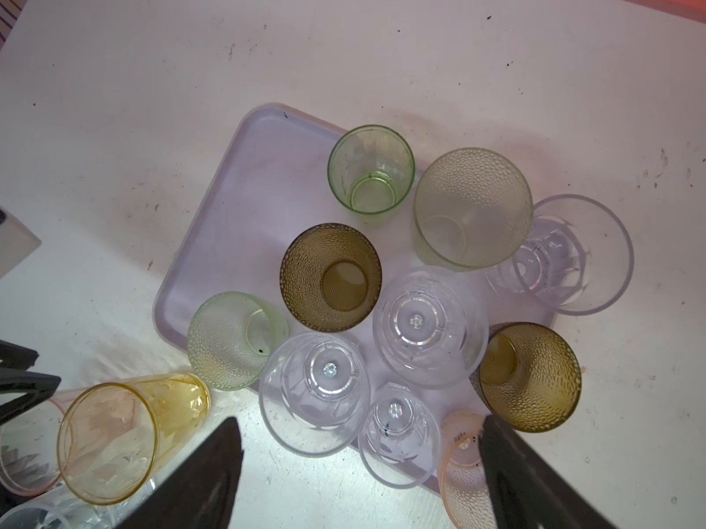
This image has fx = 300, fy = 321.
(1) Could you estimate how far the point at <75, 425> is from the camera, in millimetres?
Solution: It's about 245 millimetres away.
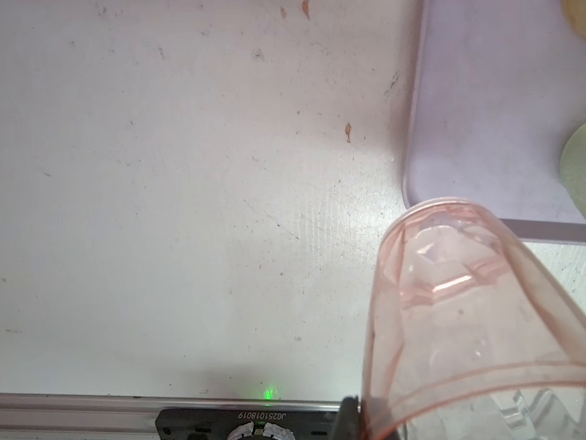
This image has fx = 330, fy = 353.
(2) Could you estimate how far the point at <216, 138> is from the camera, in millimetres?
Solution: It's about 218 millimetres away.
